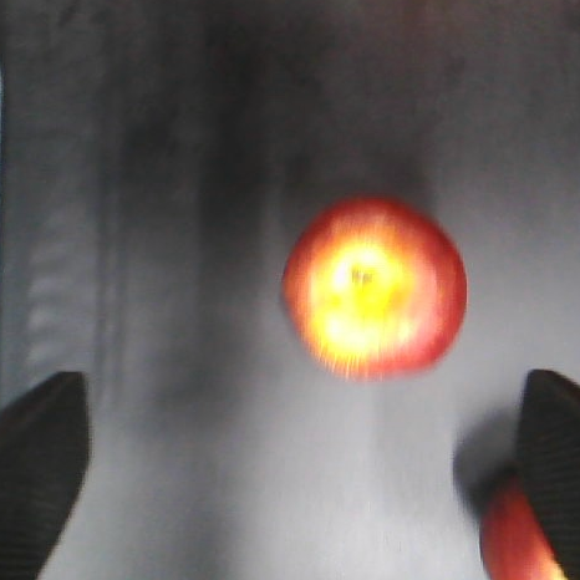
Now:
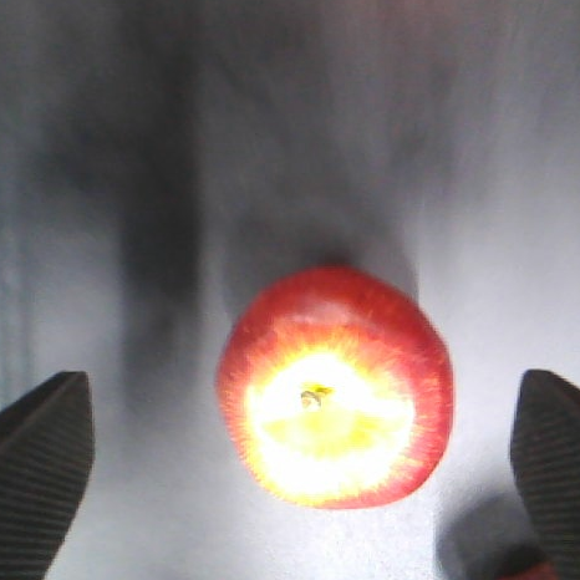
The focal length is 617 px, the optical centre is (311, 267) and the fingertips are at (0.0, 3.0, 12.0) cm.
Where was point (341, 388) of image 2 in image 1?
[381, 270]
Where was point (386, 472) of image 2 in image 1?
[414, 333]
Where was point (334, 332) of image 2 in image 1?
[376, 227]
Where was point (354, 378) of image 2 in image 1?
[391, 260]
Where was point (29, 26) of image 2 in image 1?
[138, 30]
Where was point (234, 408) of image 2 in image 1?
[300, 288]
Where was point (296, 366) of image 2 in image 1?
[348, 251]
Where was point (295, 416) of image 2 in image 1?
[346, 291]
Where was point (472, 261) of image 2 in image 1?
[480, 216]
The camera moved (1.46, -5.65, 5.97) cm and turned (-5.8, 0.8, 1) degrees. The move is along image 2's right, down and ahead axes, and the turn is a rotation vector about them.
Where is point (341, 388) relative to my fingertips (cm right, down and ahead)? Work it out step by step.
Same point in image 1: (381, 270)
Lens distortion: small
Without the rotation = (381, 270) rotated by (5.8, -0.8, -1) degrees = (372, 206)
Disparity in y = 206 - 388 = -182 px
Pixels from centre = 206 - 267 = -61 px
Depth = (focal length × move down - pixels from centre × move ahead) / disparity = (617 × (-5.65) - (-61) × 5.97) / (-182) = (-3486.05 - (-364.17)) / (-182) = -3121.88 / (-182) = 17.2 cm
Right of the camera = (x - centre x) × depth / focal length = (341 - 311) × 17.2 / 617 = 0.8 cm
Down from the camera = (y - centre y) × depth / focal length = (388 - 267) × 17.2 / 617 = 3.4 cm
Offset = (right, down, depth) - fingertips = (0.8, 3.4, 17.2) - (0.0, 3.0, 12.0) = (0.8, 0.4, 5.2) cm
Between the fingers? no
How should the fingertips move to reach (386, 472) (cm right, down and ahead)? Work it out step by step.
Same point in image 1: (414, 333)
Lens distortion: small
Without the rotation = (414, 333) rotated by (5.8, -0.8, -1) degrees = (405, 269)
Disparity in y = 269 - 472 = -203 px
Pixels from centre = 269 - 267 = 2 px
Depth = (focal length × move down - pixels from centre × move ahead) / disparity = (617 × (-5.65) - 2 × 5.97) / (-203) = (-3486.05 - 11.94) / (-203) = -3497.99 / (-203) = 17.2 cm
Right of the camera = (x - centre x) × depth / focal length = (386 - 311) × 17.2 / 617 = 2.1 cm
Down from the camera = (y - centre y) × depth / focal length = (472 - 267) × 17.2 / 617 = 5.7 cm
Offset = (right, down, depth) - fingertips = (2.1, 5.7, 17.2) - (0.0, 3.0, 12.0) = (2.1, 2.7, 5.2) cm
Between the fingers? no
